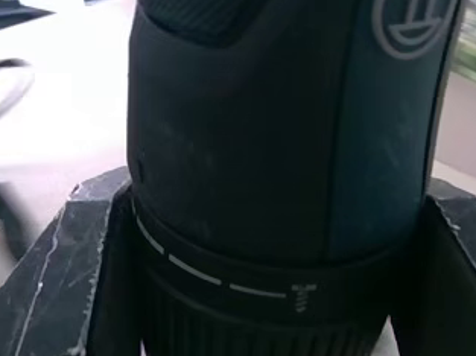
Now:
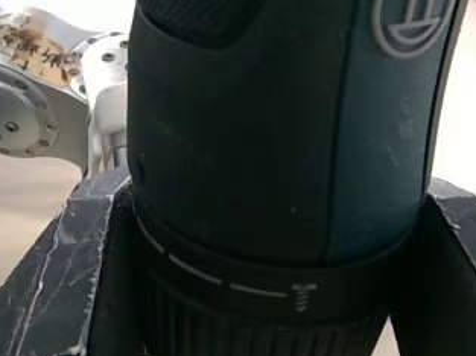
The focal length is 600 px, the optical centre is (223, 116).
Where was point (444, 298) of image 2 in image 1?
on the gripper
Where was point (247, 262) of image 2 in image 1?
on the gripper
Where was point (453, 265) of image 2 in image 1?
on the gripper
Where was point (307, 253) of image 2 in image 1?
on the gripper
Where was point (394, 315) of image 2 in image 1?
on the gripper
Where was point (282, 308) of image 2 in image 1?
on the gripper
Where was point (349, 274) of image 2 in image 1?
on the gripper
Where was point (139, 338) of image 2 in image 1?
on the gripper
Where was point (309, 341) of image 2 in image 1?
on the gripper
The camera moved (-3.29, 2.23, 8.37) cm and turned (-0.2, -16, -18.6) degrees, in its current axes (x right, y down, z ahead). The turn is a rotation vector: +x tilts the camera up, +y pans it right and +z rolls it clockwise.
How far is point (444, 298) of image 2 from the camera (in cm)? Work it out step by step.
Same point in image 1: it moves with the camera, so can't triangulate
Estimated depth ≈ 7.0 cm
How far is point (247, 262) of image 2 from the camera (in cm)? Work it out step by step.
Same point in image 1: it moves with the camera, so can't triangulate
Estimated depth ≈ 6.7 cm
